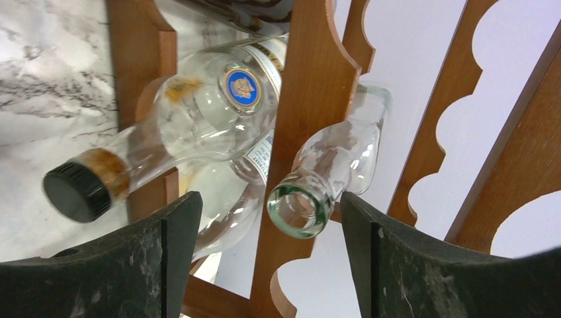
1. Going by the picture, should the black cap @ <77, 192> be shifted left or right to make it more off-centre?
left
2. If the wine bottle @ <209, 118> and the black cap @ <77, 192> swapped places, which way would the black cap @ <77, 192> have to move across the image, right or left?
right
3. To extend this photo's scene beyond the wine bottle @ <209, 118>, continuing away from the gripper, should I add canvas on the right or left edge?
left
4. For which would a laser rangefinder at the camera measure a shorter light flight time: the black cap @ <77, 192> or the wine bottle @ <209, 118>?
the black cap
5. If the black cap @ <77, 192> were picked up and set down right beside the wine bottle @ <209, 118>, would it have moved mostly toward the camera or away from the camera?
away from the camera
